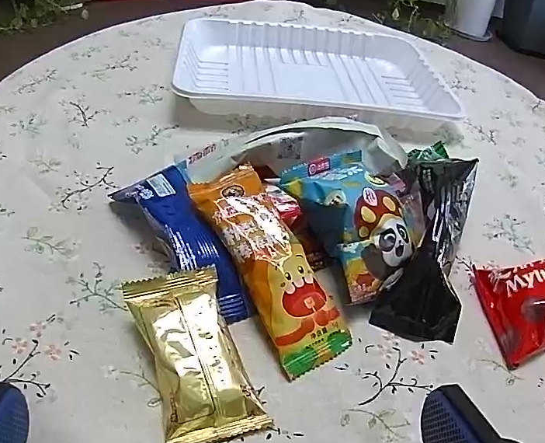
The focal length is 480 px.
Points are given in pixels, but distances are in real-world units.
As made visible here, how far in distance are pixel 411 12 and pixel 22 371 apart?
2.880 metres

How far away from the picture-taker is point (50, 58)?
606 millimetres

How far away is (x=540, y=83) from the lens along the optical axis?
2.320m

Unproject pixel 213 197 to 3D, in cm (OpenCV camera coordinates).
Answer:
(-4.2, -1.8, 33.9)

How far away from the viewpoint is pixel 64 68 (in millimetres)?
581

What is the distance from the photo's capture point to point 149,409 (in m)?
0.261

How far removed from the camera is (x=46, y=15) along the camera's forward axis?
233.9cm

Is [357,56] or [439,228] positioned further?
[357,56]

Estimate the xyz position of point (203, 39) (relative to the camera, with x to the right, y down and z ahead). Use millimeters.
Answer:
(-92, -255, 632)

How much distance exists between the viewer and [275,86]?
562 mm

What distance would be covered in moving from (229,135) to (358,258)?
8.82 inches

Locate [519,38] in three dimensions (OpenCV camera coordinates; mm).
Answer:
(1602, -1173, 2625)

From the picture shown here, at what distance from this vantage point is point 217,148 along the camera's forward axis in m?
0.408

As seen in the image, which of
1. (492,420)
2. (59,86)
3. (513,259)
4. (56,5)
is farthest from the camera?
(56,5)

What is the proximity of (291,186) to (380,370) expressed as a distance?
0.141 meters

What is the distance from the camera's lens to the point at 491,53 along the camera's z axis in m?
2.532

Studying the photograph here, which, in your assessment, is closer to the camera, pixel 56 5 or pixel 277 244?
pixel 277 244

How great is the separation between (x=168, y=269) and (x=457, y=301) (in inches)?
8.37

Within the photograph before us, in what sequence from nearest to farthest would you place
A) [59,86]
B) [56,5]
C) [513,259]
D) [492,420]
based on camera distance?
1. [492,420]
2. [513,259]
3. [59,86]
4. [56,5]

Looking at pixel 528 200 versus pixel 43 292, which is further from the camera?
pixel 528 200

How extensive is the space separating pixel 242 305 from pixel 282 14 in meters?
0.600

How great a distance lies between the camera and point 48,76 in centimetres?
56.4
